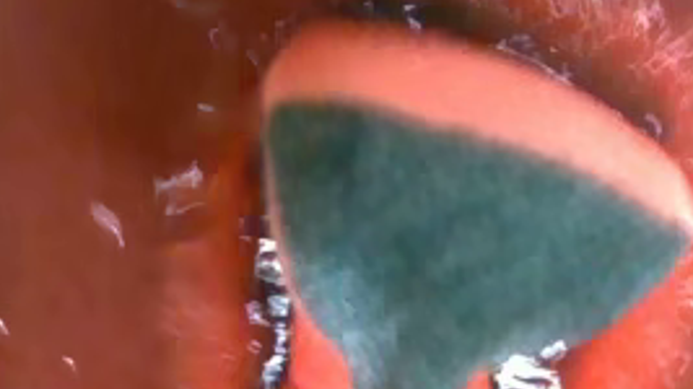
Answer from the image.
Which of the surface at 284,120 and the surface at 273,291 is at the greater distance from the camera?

The surface at 273,291, by depth.

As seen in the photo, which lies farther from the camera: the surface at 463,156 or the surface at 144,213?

The surface at 144,213 lies farther out.

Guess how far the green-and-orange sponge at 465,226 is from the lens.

Estimated at 8.5 cm.

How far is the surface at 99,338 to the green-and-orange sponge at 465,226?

It comes to 6.8 cm.

